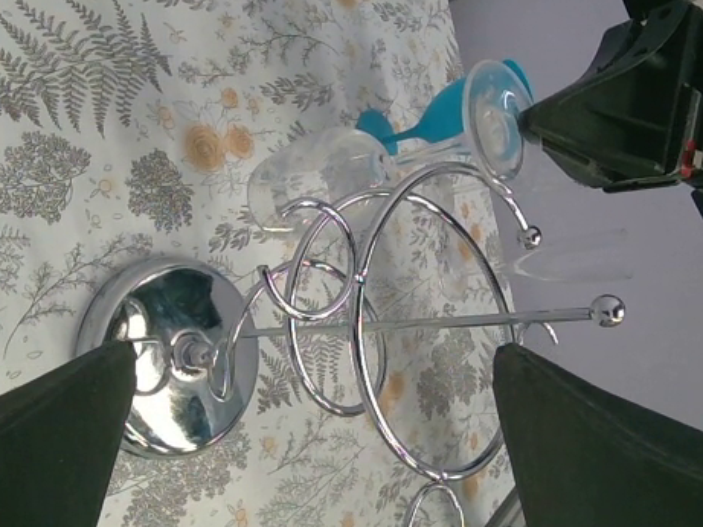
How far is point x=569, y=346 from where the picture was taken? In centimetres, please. Close to 92.6 cm.
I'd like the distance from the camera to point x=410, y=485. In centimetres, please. Estimated at 64.8 cm.
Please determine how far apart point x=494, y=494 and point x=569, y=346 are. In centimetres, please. I'd say 26.6 cm.
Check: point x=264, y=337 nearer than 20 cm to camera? no
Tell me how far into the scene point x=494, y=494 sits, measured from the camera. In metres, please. Point x=494, y=494 sits about 0.795 m away.
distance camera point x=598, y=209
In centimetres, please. Estimated at 85.4 cm.
